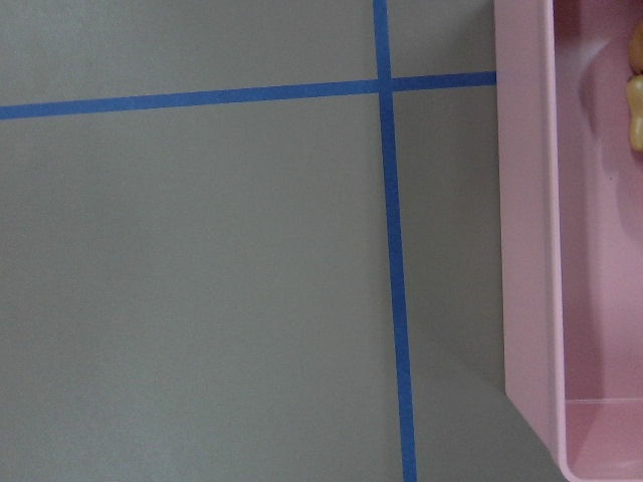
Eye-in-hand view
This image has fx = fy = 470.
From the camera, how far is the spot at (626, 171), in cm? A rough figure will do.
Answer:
33
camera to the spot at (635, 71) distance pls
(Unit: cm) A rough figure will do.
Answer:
33
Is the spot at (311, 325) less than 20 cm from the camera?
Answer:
Nope.
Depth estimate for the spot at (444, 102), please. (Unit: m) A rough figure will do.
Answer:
0.34
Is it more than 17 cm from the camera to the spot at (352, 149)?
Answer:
Yep.
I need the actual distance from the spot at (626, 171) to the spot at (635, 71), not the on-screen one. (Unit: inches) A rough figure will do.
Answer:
3
